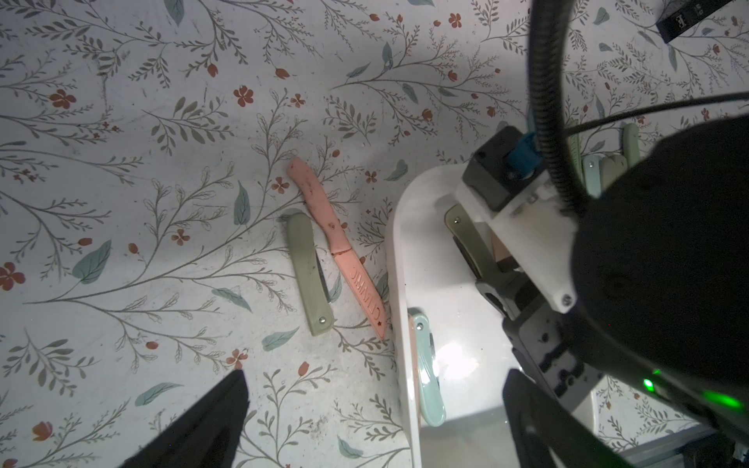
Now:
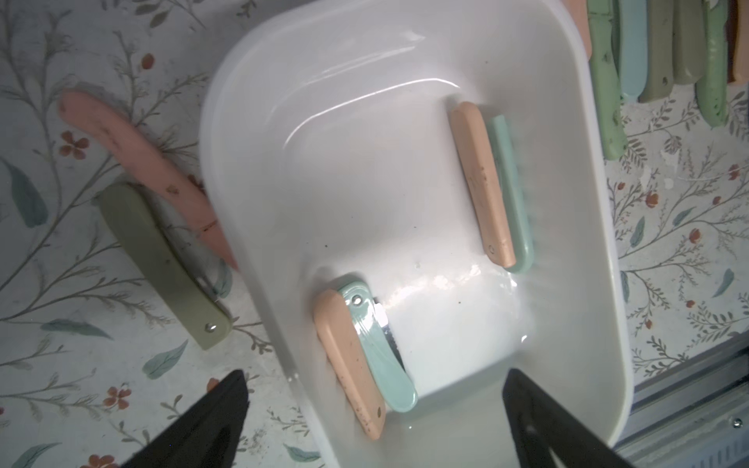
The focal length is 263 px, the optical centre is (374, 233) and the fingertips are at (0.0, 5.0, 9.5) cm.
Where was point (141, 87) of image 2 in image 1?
[327, 164]
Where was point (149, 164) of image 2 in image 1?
[324, 207]
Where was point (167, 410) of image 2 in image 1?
[266, 379]
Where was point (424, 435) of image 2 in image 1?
[445, 452]
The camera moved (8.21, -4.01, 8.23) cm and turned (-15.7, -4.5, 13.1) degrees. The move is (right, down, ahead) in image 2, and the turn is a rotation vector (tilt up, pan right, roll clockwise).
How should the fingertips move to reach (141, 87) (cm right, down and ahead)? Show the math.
Match in image 1: (327, 164)
Lens distortion: small
Without the rotation = (327, 164) rotated by (15.7, 4.5, -13.1) degrees = (319, 93)
Parallax in x = 319 - 141 = 178 px
Pixels from centre = 319 - 374 = -55 px
Depth = (focal length * move right - pixels from centre * move ahead) / parallax = (263 * 8.21 - (-55) * 8.23) / 178 = (2159.23 - (-452.65)) / 178 = 2611.88 / 178 = 14.7 cm
Right of the camera: about -13.1 cm
Down from the camera: about -7.7 cm
Offset = (right, down, depth) - fingertips = (-13.1, -7.7, 14.7) - (0.0, 5.0, 9.5) = (-13.1, -12.7, 5.2) cm
Between the fingers? no
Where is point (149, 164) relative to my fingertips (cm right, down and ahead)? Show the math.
Match in image 1: (324, 207)
Lens distortion: small
Without the rotation = (324, 207) rotated by (15.7, 4.5, -13.1) degrees = (329, 142)
Parallax in x = 329 - 149 = 180 px
Pixels from centre = 329 - 374 = -45 px
Depth = (focal length * move right - pixels from centre * move ahead) / parallax = (263 * 8.21 - (-45) * 8.23) / 180 = (2159.23 - (-370.35)) / 180 = 2529.58 / 180 = 14.1 cm
Right of the camera: about -12.1 cm
Down from the camera: about -3.5 cm
Offset = (right, down, depth) - fingertips = (-12.1, -3.5, 14.1) - (0.0, 5.0, 9.5) = (-12.1, -8.5, 4.6) cm
Between the fingers? no
